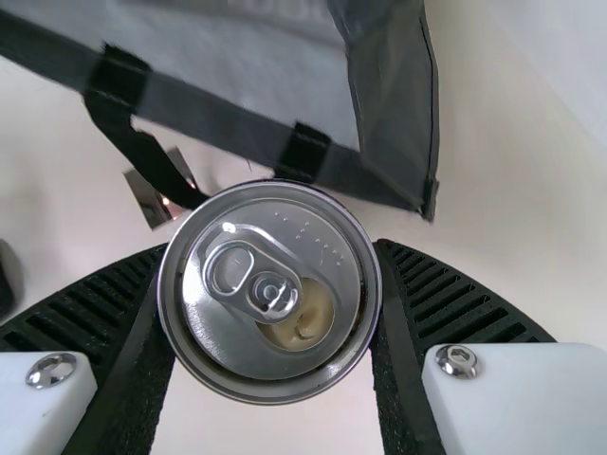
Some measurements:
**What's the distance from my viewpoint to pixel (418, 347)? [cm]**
7.5 cm

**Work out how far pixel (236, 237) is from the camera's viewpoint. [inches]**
3.7 in

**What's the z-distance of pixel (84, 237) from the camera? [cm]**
35.9 cm

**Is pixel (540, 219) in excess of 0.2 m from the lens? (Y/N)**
Y

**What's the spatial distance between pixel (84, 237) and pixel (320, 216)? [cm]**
34.2 cm

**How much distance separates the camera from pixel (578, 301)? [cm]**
34.5 cm

